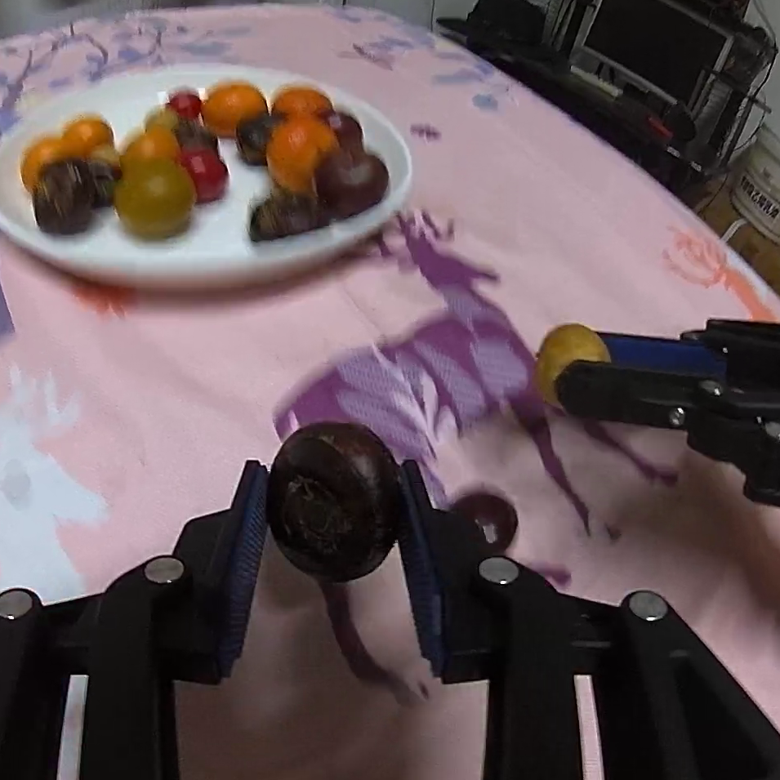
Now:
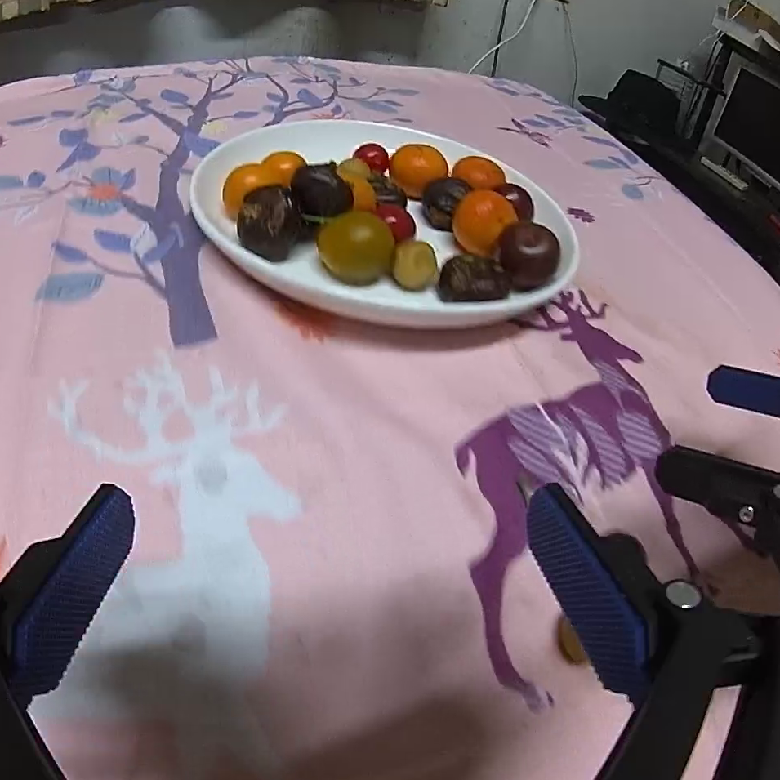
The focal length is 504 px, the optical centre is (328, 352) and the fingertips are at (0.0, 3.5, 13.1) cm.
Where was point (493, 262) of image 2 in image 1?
[312, 195]
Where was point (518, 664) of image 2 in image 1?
[377, 655]
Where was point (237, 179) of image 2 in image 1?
[34, 153]
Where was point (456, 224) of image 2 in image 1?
[271, 160]
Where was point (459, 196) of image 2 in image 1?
[272, 129]
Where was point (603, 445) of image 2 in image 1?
[456, 381]
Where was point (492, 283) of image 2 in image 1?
[307, 217]
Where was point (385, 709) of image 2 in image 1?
[224, 724]
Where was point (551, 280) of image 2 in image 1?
[379, 204]
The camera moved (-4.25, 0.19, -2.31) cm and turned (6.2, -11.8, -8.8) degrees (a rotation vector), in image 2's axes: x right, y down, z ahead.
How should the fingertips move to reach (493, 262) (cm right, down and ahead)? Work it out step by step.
Match in image 1: (312, 195)
Lens distortion: too large to triangulate
Depth by eye ≈ 27.0 cm
Right of the camera ≈ 9.3 cm
Down from the camera ≈ -5.1 cm
From the fingertips = (right, down, depth) - fingertips = (9.3, -5.1, 27.0) - (0.0, 3.5, 13.1) = (9.3, -8.6, 13.9) cm
Would the fingertips close on that exact spot? no
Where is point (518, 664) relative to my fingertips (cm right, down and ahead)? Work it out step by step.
Match in image 1: (377, 655)
Lens distortion: too large to triangulate
Depth by eye ≈ 14.8 cm
Right of the camera ≈ 6.9 cm
Down from the camera ≈ 11.4 cm
From the fingertips = (right, down, depth) - fingertips = (6.9, 11.4, 14.8) - (0.0, 3.5, 13.1) = (6.9, 7.9, 1.7) cm
Would the fingertips close on that exact spot? no
